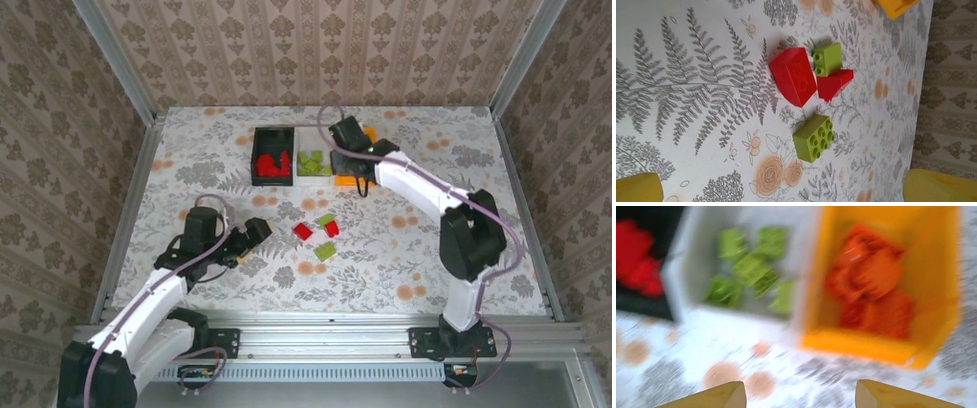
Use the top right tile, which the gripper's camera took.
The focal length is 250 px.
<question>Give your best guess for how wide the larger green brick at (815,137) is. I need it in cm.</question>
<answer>About 3.7cm, judging by the image.</answer>
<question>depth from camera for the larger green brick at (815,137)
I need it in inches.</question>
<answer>Looks like 10.0in.</answer>
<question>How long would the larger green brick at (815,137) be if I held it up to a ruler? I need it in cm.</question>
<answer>Somewhere around 5.3cm.</answer>
